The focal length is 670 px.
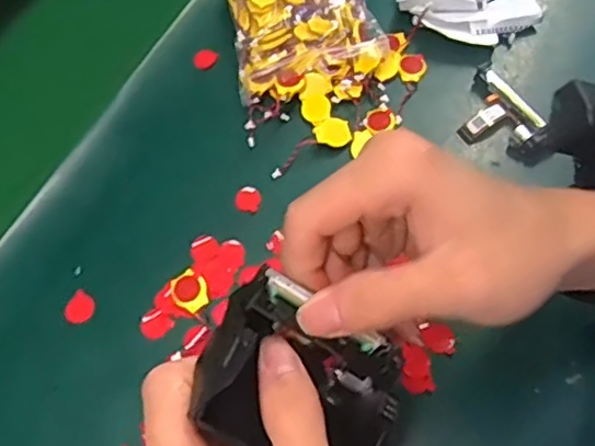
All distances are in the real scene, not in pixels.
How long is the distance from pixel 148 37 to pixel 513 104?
265mm

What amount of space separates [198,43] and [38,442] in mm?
269

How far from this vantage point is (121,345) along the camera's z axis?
0.40 meters

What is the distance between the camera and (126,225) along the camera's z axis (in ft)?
1.40

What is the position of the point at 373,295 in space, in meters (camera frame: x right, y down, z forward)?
(0.028, 0.025, 0.252)

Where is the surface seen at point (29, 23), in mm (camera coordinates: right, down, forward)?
(-193, -145, 477)

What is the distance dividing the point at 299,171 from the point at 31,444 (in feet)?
0.68

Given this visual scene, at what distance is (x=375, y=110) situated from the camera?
0.45 meters

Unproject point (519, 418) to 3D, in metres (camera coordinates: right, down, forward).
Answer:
(0.118, 0.100, 0.367)

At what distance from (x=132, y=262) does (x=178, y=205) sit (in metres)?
0.04

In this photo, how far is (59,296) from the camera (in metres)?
0.41

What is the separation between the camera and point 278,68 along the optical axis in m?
0.45

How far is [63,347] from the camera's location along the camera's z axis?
0.40m

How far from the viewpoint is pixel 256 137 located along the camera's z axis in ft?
1.46

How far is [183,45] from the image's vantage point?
1.570ft

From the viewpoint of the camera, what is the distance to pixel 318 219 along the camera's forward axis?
26.0 cm
